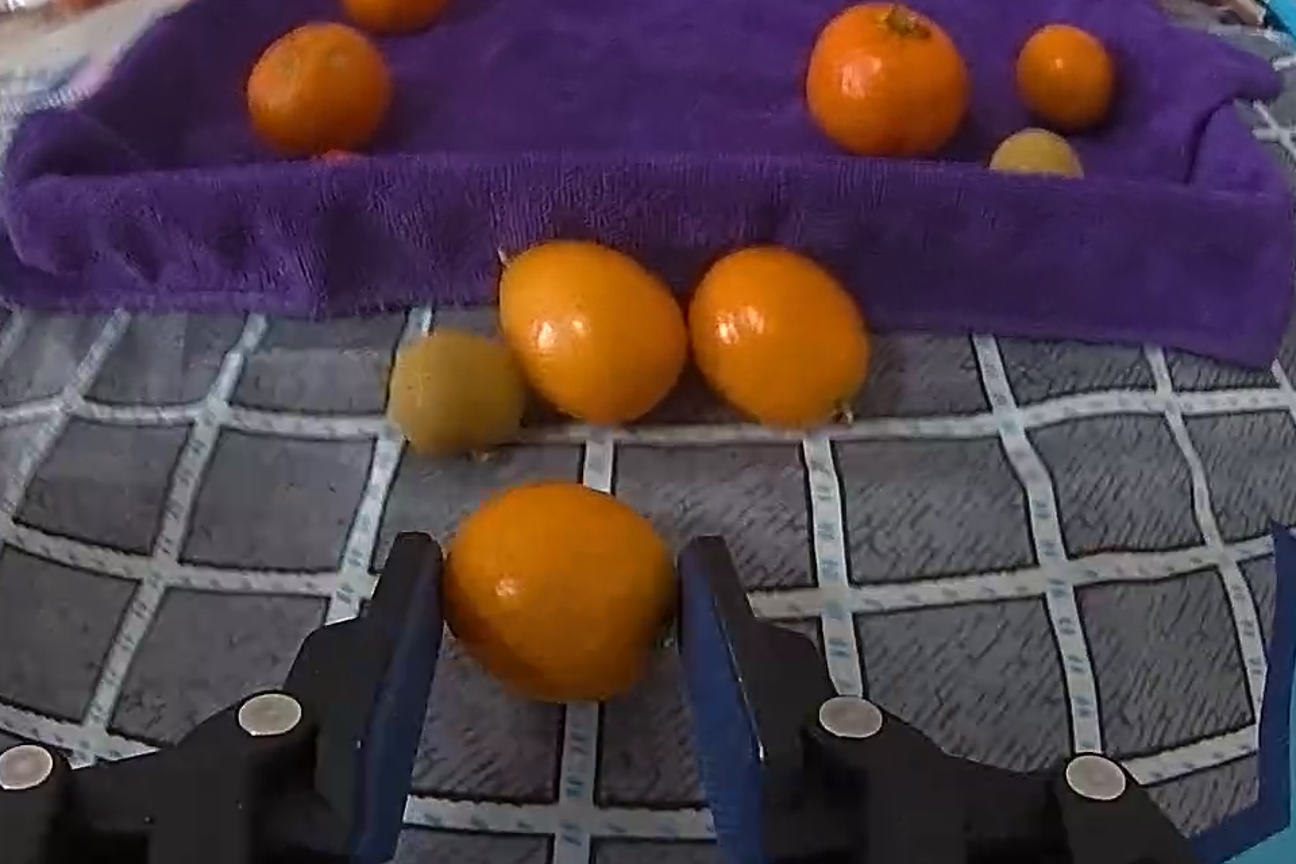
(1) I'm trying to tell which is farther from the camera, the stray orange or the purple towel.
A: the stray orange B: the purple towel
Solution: B
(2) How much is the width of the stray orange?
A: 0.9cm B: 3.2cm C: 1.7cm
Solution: B
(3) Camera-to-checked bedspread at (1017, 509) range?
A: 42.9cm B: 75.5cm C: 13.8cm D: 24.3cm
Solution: C
